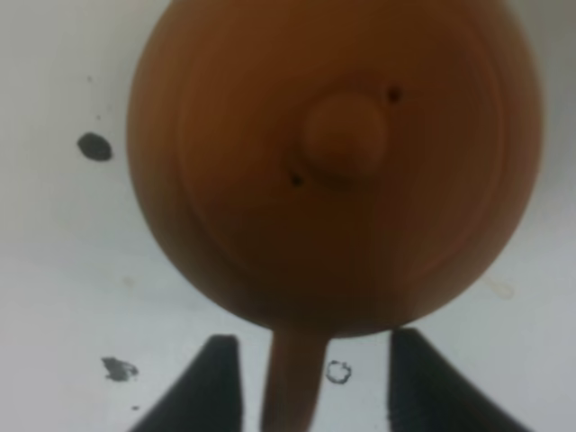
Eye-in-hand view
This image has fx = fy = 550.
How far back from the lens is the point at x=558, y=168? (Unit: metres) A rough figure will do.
Roughly 0.17 m from the viewpoint.
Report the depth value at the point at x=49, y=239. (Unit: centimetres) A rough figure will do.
Maybe 18 cm.
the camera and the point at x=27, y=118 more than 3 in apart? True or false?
True
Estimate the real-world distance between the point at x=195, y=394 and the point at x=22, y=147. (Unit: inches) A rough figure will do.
It's about 5 in.
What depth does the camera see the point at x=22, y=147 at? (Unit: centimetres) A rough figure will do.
It's about 17 cm away.
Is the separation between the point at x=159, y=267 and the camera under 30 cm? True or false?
True
